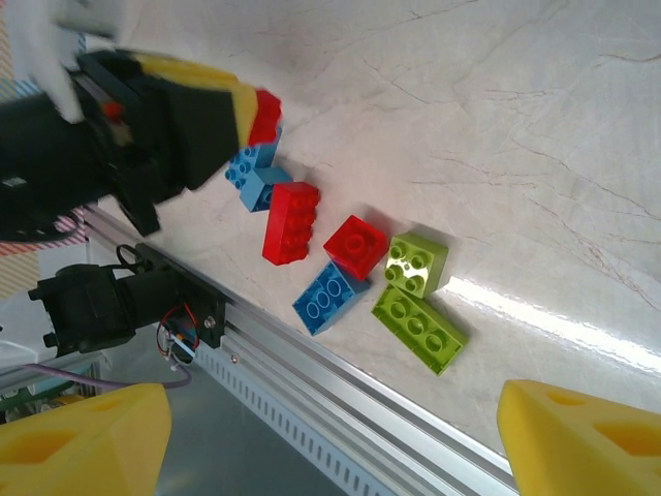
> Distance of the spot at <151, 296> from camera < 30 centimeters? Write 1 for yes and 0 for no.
0
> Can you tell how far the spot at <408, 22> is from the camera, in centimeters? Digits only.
24.9
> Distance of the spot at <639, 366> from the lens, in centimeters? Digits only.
20.2
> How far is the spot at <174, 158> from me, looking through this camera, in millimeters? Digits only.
215
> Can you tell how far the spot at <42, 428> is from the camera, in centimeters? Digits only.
7.0
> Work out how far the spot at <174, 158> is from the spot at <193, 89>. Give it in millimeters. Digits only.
38
